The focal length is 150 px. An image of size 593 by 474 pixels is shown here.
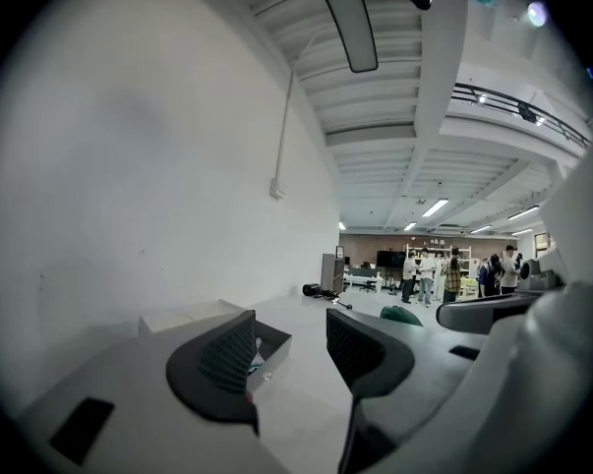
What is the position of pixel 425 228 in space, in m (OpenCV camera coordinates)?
(4.725, -0.326, 4.489)

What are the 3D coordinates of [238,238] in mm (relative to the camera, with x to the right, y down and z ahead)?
(-225, 5, 553)

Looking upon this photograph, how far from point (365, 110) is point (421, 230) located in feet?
16.804

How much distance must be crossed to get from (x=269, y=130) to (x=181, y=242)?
2.304 feet

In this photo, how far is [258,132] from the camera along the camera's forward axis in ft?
2.012

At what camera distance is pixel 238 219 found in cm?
54.9

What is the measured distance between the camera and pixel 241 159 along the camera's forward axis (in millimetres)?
543

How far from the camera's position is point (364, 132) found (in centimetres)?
157.9

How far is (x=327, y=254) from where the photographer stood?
163.5cm

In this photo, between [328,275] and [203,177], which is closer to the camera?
[203,177]

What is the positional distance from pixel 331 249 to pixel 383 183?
6.759ft

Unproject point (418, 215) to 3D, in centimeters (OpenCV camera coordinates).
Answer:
(406.6, -72.1, 415.9)

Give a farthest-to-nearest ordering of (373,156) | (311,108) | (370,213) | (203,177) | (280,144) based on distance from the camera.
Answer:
1. (370,213)
2. (373,156)
3. (311,108)
4. (280,144)
5. (203,177)

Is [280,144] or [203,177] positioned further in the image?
[280,144]

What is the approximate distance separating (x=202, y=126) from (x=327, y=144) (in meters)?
1.805

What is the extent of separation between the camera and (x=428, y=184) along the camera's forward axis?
245.4cm

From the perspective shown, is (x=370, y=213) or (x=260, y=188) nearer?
(x=260, y=188)

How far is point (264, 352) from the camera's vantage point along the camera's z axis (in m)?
0.307

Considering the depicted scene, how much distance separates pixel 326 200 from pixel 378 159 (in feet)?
4.617

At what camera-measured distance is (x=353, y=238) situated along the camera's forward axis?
5.339 m

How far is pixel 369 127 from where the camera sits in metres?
1.547

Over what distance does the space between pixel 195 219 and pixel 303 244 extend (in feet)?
2.698

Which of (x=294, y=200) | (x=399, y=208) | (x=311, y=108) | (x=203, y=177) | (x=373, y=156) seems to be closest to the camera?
(x=203, y=177)
